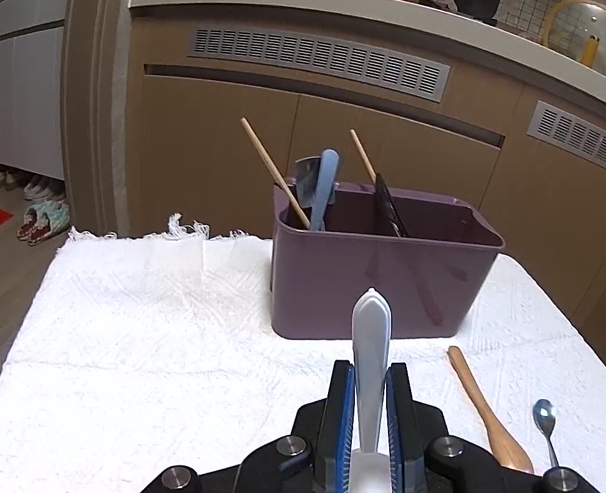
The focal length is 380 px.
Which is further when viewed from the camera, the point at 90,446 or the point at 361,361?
the point at 90,446

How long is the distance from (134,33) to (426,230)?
92.8 cm

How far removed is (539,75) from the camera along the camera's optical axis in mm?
588

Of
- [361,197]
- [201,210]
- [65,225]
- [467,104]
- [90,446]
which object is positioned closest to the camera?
[90,446]

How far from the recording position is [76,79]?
779mm

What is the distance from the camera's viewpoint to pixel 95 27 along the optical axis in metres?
0.70

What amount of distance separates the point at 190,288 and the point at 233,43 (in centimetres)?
65.3

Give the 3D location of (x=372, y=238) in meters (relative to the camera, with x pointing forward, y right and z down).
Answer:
(0.261, 0.049, -0.006)

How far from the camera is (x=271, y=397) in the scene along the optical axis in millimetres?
257

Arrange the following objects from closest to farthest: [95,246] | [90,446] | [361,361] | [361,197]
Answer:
[361,361]
[90,446]
[361,197]
[95,246]

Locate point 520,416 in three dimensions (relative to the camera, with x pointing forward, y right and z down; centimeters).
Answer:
(25.4, 17.9, 14.4)

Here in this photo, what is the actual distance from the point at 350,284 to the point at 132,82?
922 millimetres

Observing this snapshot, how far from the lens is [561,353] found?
12.71 inches

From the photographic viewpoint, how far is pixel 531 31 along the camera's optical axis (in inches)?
37.62

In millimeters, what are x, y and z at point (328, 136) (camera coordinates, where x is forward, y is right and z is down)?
(801, 51, -242)

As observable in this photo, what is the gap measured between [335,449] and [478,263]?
25.2 cm

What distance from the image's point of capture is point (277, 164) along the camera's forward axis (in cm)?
87.1

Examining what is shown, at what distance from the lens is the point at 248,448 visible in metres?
0.22

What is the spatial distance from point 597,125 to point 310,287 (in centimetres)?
73.5

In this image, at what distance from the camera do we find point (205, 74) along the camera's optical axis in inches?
32.31

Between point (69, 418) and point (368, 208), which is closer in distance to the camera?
point (69, 418)

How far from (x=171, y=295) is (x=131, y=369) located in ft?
0.29

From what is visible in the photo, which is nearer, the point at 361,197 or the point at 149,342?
the point at 149,342
